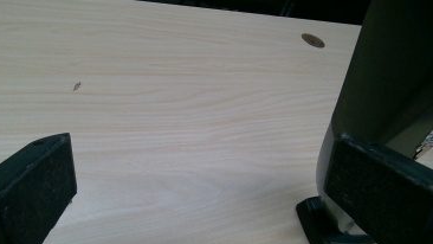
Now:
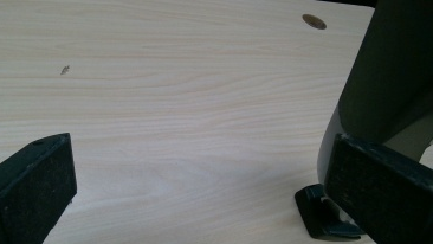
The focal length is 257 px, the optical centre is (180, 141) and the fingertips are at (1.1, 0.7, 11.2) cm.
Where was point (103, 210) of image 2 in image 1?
[112, 219]
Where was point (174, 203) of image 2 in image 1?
[180, 213]
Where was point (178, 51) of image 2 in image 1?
[183, 69]
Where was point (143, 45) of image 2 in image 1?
[150, 63]
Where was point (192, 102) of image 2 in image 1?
[196, 117]
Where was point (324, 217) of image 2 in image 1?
[325, 228]
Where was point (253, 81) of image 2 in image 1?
[255, 97]
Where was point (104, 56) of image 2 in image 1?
[114, 73]
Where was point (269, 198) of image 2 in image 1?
[271, 209]
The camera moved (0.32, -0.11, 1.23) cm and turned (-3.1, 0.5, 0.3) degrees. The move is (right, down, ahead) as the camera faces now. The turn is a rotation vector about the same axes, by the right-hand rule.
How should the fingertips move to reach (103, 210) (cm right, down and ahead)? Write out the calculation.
In image 1: (112, 219)
Lens distortion: small
Corrected for the turn = (112, 219) rotated by (3.1, -0.5, -0.3) degrees = (111, 205)
Parallax in x = 111 - 103 = 8 px, too small to triangulate
Depth ≈ 19.9 cm
Right of the camera = (x - centre x) · depth / focal length = (103 - 180) · 19.9 / 257 = -6.0 cm
Down from the camera = (y - centre y) · depth / focal length = (210 - 141) · 19.9 / 257 = 5.3 cm
Offset = (right, down, depth) - fingertips = (-6.0, 5.3, 19.9) - (1.1, 0.7, 11.2) = (-7.1, 4.6, 8.7) cm
Between the fingers? no
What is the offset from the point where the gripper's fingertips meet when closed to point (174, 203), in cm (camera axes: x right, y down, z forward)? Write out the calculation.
In image 1: (180, 213)
Lens distortion: small
Corrected for the turn = (180, 213) rotated by (3.1, -0.5, -0.3) degrees = (178, 198)
Parallax in y = 198 - 203 = -5 px, too small to triangulate
Depth ≈ 21.5 cm
Right of the camera = (x - centre x) · depth / focal length = (174 - 180) · 21.5 / 257 = -0.5 cm
Down from the camera = (y - centre y) · depth / focal length = (203 - 141) · 21.5 / 257 = 5.2 cm
Offset = (right, down, depth) - fingertips = (-0.5, 5.2, 21.5) - (1.1, 0.7, 11.2) = (-1.6, 4.5, 10.3) cm
Between the fingers? no
